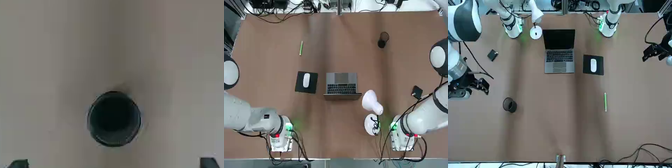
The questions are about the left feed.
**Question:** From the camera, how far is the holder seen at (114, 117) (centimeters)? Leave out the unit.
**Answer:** 55.5

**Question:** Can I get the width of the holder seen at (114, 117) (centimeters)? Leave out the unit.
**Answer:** 9.7

